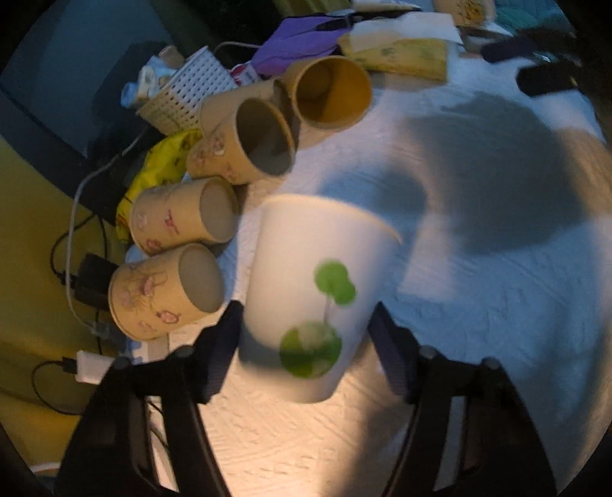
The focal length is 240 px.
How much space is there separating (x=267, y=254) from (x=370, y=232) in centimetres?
3.9

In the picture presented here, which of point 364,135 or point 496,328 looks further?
point 364,135

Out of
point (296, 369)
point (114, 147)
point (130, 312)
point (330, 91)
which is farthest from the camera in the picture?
point (114, 147)

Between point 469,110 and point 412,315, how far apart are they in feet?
0.584

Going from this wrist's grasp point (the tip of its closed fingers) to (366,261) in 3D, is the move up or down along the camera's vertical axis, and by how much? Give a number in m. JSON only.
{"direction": "up", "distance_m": 0.030}

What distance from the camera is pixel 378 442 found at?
90mm

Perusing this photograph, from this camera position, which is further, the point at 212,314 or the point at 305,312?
the point at 212,314

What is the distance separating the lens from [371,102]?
0.167m

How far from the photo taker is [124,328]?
5.41 inches

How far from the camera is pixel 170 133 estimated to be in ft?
0.817

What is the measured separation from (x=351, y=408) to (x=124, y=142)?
39.6 cm

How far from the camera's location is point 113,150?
229 mm

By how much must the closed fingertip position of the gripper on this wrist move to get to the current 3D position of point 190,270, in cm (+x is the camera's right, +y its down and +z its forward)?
(-7.6, -1.9, 1.3)

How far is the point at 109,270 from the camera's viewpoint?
159 millimetres

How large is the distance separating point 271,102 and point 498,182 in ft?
0.618

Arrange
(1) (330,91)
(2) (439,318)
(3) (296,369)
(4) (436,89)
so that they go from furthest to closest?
1. (1) (330,91)
2. (4) (436,89)
3. (2) (439,318)
4. (3) (296,369)

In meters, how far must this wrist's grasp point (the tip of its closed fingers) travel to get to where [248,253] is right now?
0.070

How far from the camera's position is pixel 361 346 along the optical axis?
0.119 metres

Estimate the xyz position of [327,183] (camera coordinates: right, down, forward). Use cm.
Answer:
(1.7, -4.8, 17.1)

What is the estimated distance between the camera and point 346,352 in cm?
8.6

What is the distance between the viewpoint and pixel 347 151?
0.572 feet

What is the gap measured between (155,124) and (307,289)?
30.5 cm

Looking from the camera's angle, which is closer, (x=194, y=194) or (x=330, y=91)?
(x=194, y=194)

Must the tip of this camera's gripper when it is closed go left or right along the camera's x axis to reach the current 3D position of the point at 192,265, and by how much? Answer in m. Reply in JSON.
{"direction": "left", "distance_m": 0.076}

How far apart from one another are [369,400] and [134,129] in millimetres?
409

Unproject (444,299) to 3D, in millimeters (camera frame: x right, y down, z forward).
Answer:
(76, 28, 108)

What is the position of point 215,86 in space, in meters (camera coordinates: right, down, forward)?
(-0.109, -0.199, 0.225)
